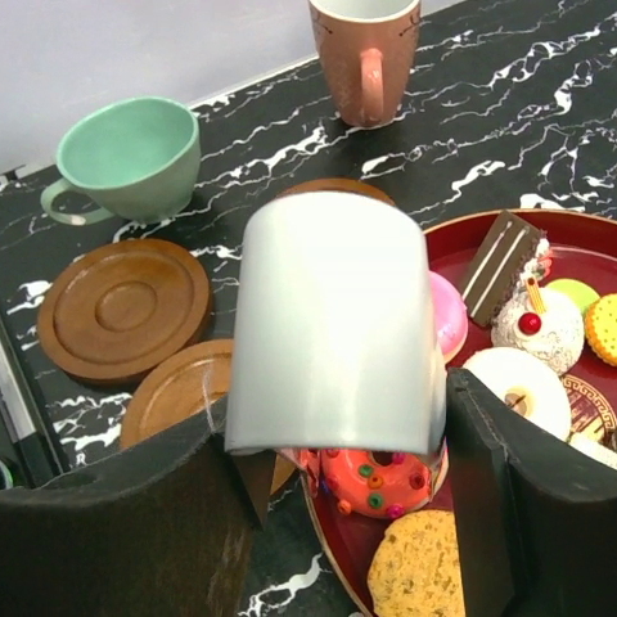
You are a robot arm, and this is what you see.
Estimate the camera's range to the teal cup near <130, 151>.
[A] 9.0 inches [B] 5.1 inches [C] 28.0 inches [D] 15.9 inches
D

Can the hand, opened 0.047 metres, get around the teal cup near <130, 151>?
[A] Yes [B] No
B

